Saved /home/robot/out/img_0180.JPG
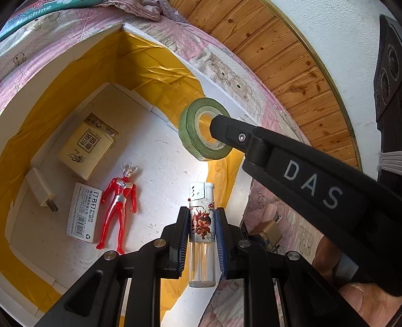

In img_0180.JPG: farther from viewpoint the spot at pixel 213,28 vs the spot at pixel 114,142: The spot at pixel 213,28
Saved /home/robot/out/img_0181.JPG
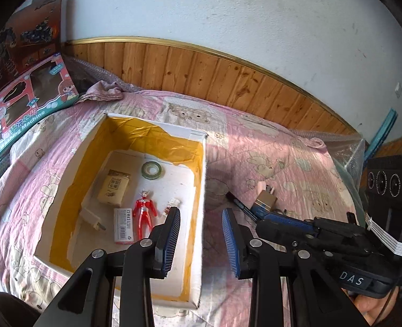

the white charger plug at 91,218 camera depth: 0.239 m
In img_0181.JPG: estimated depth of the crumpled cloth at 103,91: 0.482 m
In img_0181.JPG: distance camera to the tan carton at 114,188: 0.297 m
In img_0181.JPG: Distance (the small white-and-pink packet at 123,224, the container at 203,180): 0.173 m
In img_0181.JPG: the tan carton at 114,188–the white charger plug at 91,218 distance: 0.081 m
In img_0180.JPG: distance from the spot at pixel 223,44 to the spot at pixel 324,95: 0.361 m
